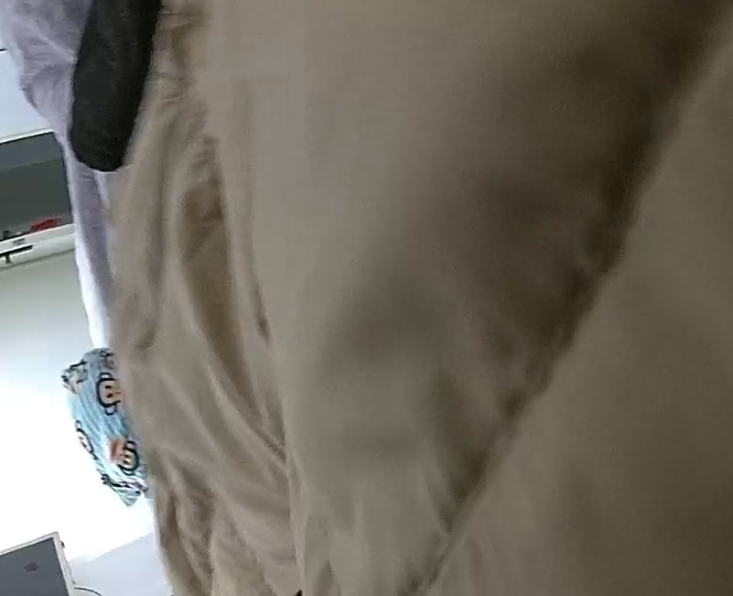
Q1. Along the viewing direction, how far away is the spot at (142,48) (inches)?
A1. 17.7 inches

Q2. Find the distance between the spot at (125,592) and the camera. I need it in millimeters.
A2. 1619 millimeters

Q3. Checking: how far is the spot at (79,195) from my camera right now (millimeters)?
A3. 834 millimeters

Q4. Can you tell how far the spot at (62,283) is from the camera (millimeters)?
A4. 2752 millimeters

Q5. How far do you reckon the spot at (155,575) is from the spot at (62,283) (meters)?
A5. 1.741 meters

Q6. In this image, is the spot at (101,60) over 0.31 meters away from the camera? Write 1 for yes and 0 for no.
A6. 1

